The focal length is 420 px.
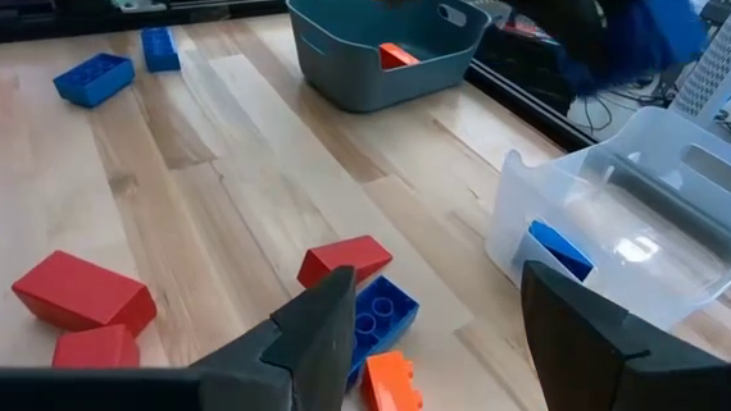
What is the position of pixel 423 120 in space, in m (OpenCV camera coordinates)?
(0.063, -0.090, 0.443)

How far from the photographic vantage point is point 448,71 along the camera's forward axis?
1.527 feet

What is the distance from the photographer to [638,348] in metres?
0.060

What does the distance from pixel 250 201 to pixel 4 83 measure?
0.970 ft

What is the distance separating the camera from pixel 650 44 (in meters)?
0.174

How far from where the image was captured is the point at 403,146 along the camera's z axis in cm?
40.5

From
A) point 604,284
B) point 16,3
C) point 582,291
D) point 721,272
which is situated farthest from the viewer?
point 16,3

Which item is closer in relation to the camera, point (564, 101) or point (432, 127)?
point (432, 127)

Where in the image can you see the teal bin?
[376,45]

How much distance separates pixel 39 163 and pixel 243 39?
289 mm

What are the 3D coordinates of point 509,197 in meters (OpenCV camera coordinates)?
(0.096, -0.005, 0.273)

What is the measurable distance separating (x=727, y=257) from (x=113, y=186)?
0.491 metres

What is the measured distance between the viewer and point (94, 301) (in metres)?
0.225

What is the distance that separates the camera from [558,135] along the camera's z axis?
43.3cm

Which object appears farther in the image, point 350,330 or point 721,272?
point 721,272

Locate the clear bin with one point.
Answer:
(639, 224)

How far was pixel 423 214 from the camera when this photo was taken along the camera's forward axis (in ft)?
1.115

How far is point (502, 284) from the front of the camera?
0.963 ft

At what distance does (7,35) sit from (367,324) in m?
0.521
